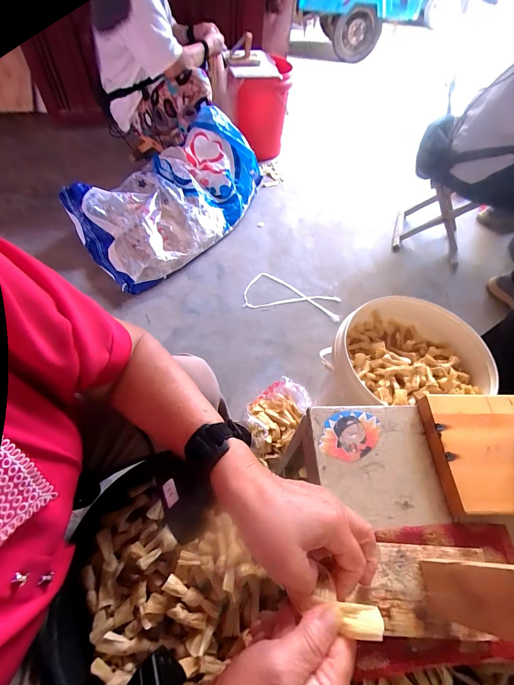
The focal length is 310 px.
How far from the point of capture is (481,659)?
291 mm

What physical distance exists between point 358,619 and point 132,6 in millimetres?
1573

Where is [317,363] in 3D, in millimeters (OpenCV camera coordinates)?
(186, 64, 957)

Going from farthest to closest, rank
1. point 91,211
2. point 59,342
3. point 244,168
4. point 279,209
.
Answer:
point 279,209 → point 244,168 → point 91,211 → point 59,342

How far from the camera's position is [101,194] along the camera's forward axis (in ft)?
3.48

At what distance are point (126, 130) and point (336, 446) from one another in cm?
163.1

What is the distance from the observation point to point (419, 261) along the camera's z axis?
1.29 m

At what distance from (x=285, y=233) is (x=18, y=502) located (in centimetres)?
125.7

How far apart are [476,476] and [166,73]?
1479 mm

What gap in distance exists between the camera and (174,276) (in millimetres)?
1137

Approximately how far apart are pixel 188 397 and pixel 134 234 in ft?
3.08

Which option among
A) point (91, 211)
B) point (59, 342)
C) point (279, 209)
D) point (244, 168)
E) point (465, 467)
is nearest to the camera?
point (59, 342)

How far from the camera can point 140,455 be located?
0.43m

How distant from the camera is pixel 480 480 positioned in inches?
14.02

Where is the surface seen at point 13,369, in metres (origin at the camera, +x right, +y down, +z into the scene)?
(-0.183, 0.020, 0.234)

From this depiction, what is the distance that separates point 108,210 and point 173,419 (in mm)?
1050

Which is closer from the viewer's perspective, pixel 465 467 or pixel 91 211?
pixel 465 467

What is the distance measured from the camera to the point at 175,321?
3.349 feet

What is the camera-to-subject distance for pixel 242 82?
4.424 feet

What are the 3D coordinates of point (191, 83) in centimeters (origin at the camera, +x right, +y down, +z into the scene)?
(-23.5, -92.2, 110.5)

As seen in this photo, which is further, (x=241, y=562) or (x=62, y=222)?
(x=62, y=222)

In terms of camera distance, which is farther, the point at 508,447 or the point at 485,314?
the point at 485,314

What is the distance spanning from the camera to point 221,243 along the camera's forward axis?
4.086 ft
